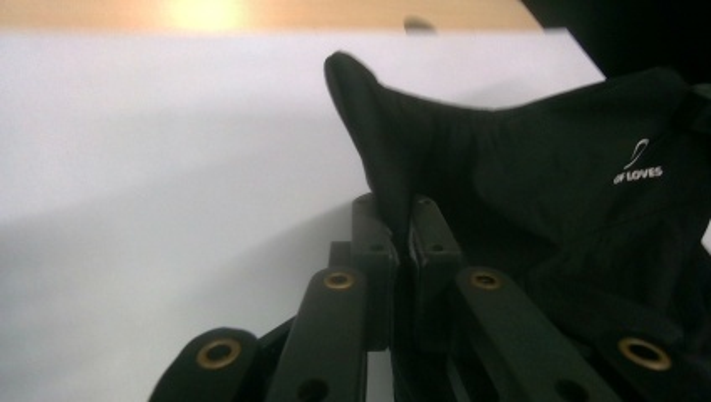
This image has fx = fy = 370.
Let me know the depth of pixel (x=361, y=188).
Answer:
0.243 m.
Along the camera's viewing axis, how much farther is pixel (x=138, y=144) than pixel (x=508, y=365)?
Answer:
0.147 m.
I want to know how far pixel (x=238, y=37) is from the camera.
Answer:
0.263 m.
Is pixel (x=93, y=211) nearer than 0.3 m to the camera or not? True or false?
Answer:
True.
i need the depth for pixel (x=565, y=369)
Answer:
0.050 m.
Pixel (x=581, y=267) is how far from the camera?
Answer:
0.232 m.
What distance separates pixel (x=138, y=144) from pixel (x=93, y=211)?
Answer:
0.044 m.
